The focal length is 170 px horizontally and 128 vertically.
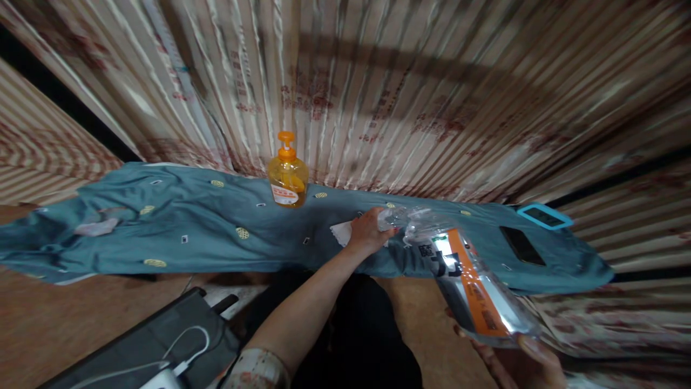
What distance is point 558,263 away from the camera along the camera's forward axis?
0.55m

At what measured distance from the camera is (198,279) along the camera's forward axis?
70.5cm

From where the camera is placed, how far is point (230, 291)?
691 millimetres

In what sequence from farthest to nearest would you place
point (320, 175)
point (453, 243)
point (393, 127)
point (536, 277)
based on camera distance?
point (320, 175) → point (393, 127) → point (536, 277) → point (453, 243)

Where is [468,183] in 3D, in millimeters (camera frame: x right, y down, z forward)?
(822, -134, 1106)

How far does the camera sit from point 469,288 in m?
0.22

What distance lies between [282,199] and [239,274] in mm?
580

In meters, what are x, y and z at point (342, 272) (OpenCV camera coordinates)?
(0.004, 0.153, 0.272)

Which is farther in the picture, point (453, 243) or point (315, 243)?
point (315, 243)

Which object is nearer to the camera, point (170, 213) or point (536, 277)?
point (170, 213)

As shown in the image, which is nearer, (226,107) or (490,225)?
(490,225)

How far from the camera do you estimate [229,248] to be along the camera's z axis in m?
0.39

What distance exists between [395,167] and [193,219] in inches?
34.48

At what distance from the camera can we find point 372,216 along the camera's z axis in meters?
0.34

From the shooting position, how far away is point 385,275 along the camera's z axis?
1.375 ft

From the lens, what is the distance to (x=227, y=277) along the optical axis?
2.401 feet

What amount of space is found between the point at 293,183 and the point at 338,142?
49.2cm

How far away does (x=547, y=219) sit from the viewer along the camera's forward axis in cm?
67.4

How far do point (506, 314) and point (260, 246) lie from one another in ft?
1.42

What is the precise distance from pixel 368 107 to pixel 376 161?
31.6cm

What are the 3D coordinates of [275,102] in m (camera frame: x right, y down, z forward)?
(-0.276, -0.550, 0.743)

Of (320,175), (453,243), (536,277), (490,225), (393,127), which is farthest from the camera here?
(320,175)

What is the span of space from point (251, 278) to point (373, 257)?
0.62 meters
